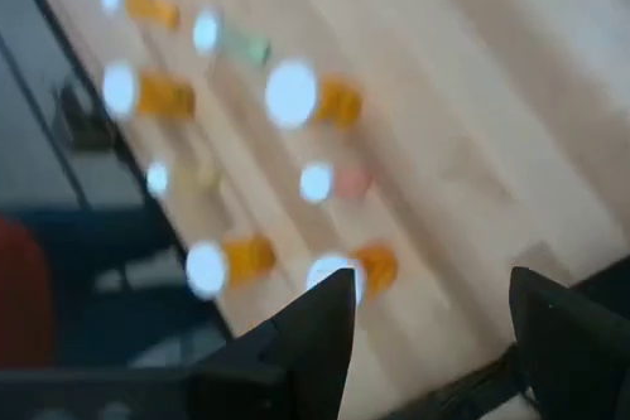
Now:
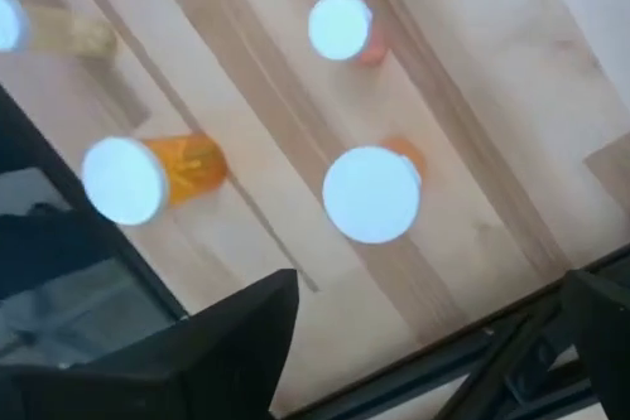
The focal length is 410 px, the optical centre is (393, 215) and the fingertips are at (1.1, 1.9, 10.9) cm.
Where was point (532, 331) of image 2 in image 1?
[460, 393]
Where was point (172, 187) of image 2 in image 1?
[232, 271]
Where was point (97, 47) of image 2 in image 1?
[210, 184]
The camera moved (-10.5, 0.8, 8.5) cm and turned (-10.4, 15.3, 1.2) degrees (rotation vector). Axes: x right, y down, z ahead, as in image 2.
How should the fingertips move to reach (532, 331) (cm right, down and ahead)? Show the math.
In image 1: (460, 393)
Lens distortion: small
Corrected for the turn = (460, 393) rotated by (10.4, -15.3, -1.2) degrees = (352, 309)
Shift in x = 352 - 532 = -180 px
Pixels from centre = 352 - 393 = -41 px
Depth = (focal length × move right - pixels from centre × move ahead) / shift = (410 × (-10.5) - (-41) × 8.5) / (-180) = (-4305 - (-348.5)) / (-180) = -3956.5 / (-180) = 22.0 cm
Right of the camera = (x - centre x) × depth / focal length = (532 - 393) × 22.0 / 410 = 7.5 cm
Down from the camera = (y - centre y) × depth / focal length = (331 - 215) × 22.0 / 410 = 6.2 cm
From the fingertips = (right, down, depth) - fingertips = (7.5, 6.2, 22.0) - (1.1, 1.9, 10.9) = (6.4, 4.3, 11.1) cm
Would the fingertips close on that exact spot? no
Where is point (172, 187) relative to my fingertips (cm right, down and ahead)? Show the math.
In image 1: (232, 271)
Lens distortion: small
Corrected for the turn = (232, 271) rotated by (10.4, -15.3, -1.2) degrees = (90, 204)
Shift in x = 90 - 172 = -82 px
Pixels from centre = 90 - 393 = -303 px
Depth = (focal length × move right - pixels from centre × move ahead) / shift = (410 × (-10.5) - (-303) × 8.5) / (-82) = (-4305 - (-2575.5)) / (-82) = -1729.5 / (-82) = 21.1 cm
Right of the camera ≈ -11.6 cm
Down from the camera ≈ -1.5 cm
From the fingertips = (right, down, depth) - fingertips = (-11.6, -1.5, 21.1) - (1.1, 1.9, 10.9) = (-12.7, -3.4, 10.2) cm
Would the fingertips close on that exact spot? no
